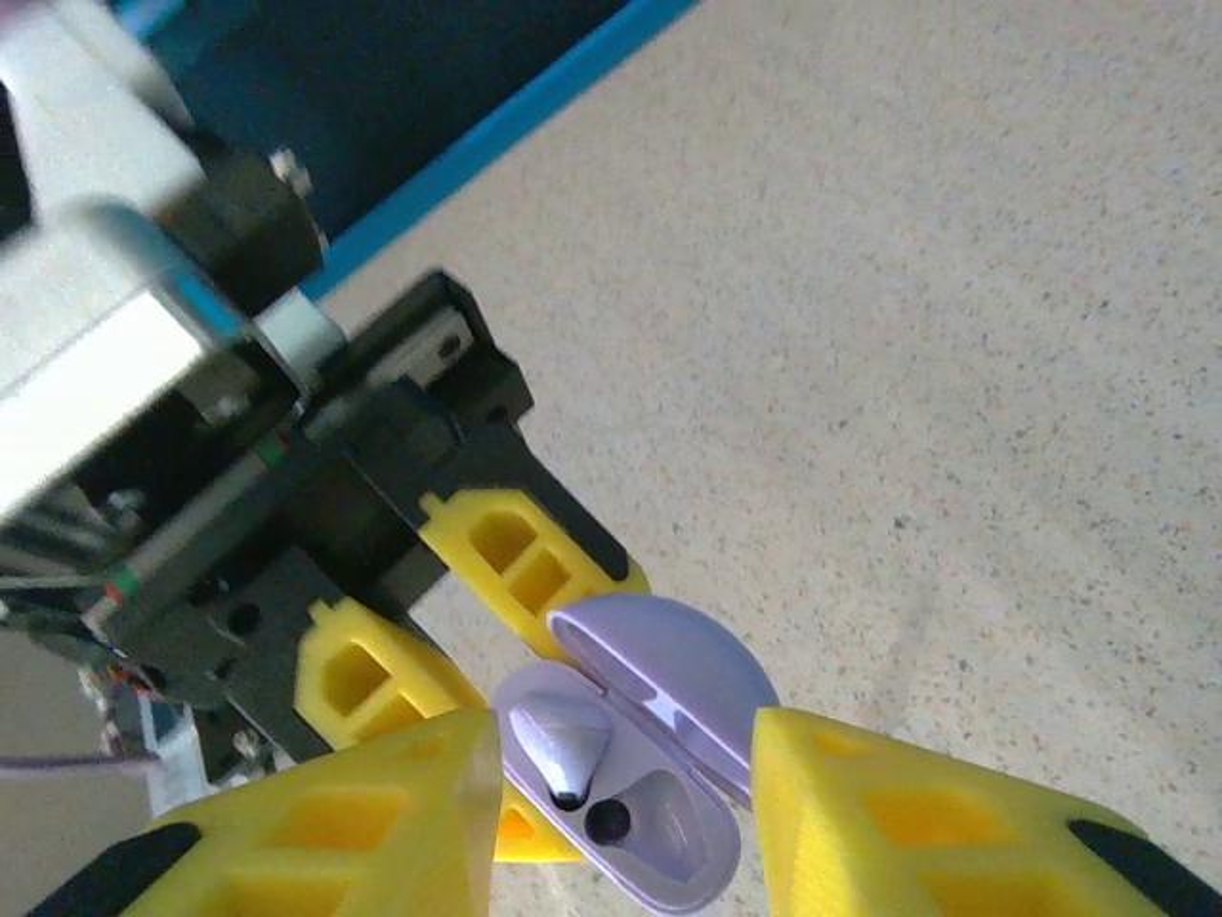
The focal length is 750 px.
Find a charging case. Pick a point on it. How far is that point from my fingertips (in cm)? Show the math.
Where the fingertips would meet: pixel (624, 744), depth ≈ 9.3 cm
Charging case: pixel (680, 688), depth ≈ 11.0 cm
Ahead = object depth - fingertip depth = 11.0 - 9.3 = 1.7 cm
Right of the fingertips ≈ 0.8 cm
Down from the fingertips ≈ -0.2 cm
Total distance = √(ahead² + right² + down²) = √(1.7² + 0.8² + (-0.2)²) = 1.9 cm
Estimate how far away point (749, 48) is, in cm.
57.7
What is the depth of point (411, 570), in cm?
18.1
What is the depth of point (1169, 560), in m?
0.315
